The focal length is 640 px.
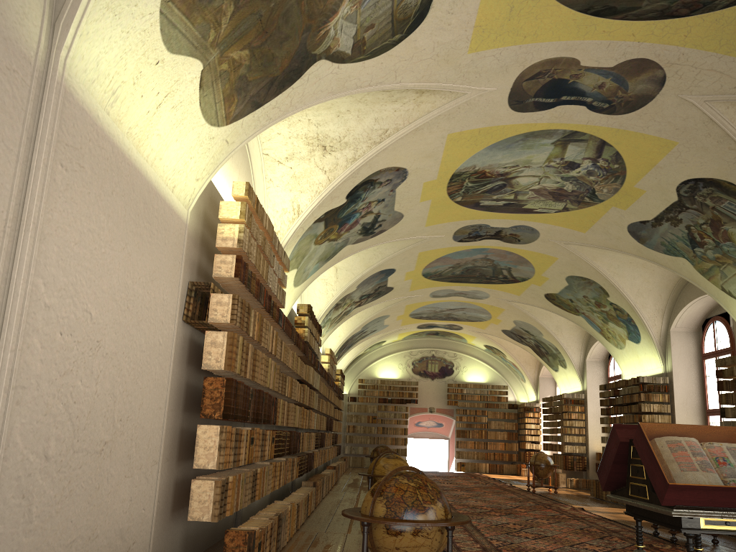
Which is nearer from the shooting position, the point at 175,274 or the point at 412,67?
the point at 175,274

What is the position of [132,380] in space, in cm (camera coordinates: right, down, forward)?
(-220, 86, 597)

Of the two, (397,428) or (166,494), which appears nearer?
(166,494)

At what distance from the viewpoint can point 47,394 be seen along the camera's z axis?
4.43m

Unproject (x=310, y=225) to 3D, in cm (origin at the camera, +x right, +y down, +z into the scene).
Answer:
(-113, -124, 1247)

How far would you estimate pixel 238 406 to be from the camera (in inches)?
310

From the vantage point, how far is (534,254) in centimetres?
1951

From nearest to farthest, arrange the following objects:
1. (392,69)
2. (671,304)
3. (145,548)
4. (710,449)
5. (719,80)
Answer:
(710,449) → (145,548) → (392,69) → (719,80) → (671,304)

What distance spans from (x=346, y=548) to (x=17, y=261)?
7413mm

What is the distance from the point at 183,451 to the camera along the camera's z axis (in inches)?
314

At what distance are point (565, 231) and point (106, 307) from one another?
14.1 meters

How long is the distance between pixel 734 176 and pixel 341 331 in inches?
694

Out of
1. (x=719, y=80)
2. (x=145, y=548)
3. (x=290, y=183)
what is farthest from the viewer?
(x=290, y=183)

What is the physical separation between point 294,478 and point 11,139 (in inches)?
445

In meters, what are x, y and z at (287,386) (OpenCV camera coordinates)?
(-1.57, 1.89, 12.35)

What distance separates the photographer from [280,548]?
9.31 m

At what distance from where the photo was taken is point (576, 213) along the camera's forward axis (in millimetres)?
15837

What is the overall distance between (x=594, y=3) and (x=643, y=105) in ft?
9.74

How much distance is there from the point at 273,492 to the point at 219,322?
9000 millimetres

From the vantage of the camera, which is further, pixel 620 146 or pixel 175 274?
pixel 620 146

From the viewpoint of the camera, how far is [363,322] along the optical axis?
26.9 meters

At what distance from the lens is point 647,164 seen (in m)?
12.7

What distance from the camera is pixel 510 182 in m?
14.5
